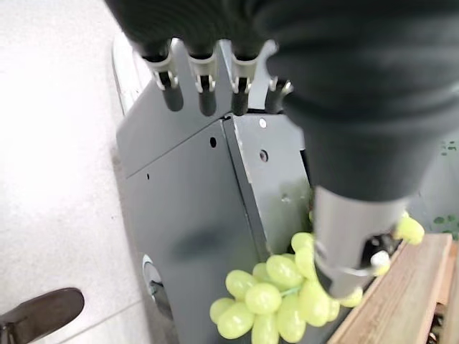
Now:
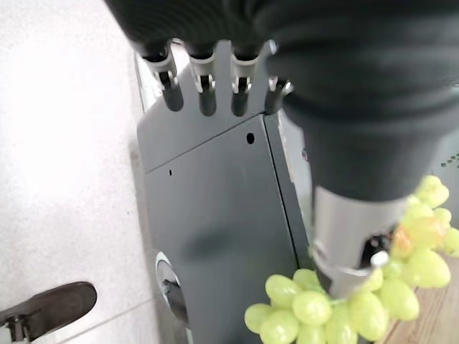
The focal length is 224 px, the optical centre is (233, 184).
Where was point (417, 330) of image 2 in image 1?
[378, 315]
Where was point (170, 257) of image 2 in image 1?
[153, 259]
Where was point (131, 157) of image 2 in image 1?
[113, 162]
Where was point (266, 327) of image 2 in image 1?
[223, 319]
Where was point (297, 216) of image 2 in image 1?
[255, 214]
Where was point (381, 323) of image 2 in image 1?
[325, 309]
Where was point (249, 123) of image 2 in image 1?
[212, 127]
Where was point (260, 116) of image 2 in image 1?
[220, 121]
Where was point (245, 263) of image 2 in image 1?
[216, 261]
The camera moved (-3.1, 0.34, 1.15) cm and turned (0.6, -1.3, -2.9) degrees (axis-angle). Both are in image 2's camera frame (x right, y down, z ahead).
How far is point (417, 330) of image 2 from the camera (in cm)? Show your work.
Same point in image 1: (378, 315)
Lens distortion: small
Without the rotation = (378, 315) rotated by (-0.6, 1.3, 2.9) degrees = (379, 328)
Parallax in x = 379 - 417 = -38 px
Pixels from centre = 379 - 233 = 146 px
Depth = (focal length × move right - pixels from centre × move ahead) / parallax = (224 × (-3.1) - 146 × 1.15) / (-38) = (-694.4 - 167.9) / (-38) = -862.3 / (-38) = 22.7 cm
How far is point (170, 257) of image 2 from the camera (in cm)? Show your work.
Same point in image 1: (153, 259)
Lens distortion: small
Without the rotation = (153, 259) rotated by (-0.6, 1.3, 2.9) degrees = (155, 257)
Parallax in x = 155 - 170 = -15 px
Pixels from centre = 155 - 233 = -78 px
Depth = (focal length × move right - pixels from centre × move ahead) / parallax = (224 × (-3.1) - (-78) × 1.15) / (-15) = (-694.4 - (-89.7)) / (-15) = -604.7 / (-15) = 40.3 cm
